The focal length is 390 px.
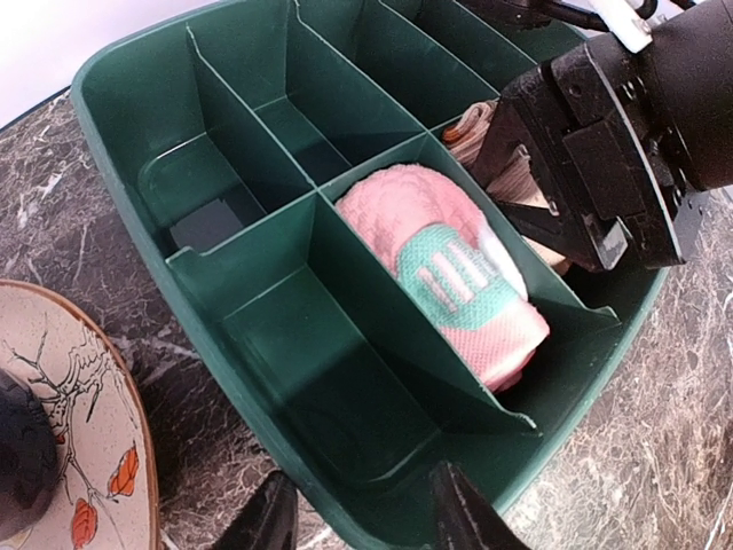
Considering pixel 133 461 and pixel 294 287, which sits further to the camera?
pixel 294 287

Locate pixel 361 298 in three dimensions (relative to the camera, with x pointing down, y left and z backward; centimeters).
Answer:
(0.9, -0.2, -16.7)

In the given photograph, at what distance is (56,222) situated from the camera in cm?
18.4

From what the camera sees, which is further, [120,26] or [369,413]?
[120,26]

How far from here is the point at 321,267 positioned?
185 millimetres

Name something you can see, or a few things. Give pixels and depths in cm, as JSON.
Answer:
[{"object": "tray", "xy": [69, 424], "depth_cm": 13.9}, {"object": "pink sock", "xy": [470, 287], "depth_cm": 13.8}, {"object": "small dark block", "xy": [206, 222], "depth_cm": 20.0}]

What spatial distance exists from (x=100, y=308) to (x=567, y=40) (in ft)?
1.12

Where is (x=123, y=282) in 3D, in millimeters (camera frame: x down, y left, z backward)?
(3, 122, -180)

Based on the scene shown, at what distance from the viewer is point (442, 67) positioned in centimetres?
20.1

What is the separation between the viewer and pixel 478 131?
167 mm

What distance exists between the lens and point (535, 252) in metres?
0.15

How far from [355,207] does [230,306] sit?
0.07m

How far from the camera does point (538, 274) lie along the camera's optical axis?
0.491 feet

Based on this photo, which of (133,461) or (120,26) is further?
(120,26)

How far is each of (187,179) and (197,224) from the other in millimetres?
31

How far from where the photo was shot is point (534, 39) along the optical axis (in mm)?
237

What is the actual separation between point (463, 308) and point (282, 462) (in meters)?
0.08

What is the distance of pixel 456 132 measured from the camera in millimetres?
171
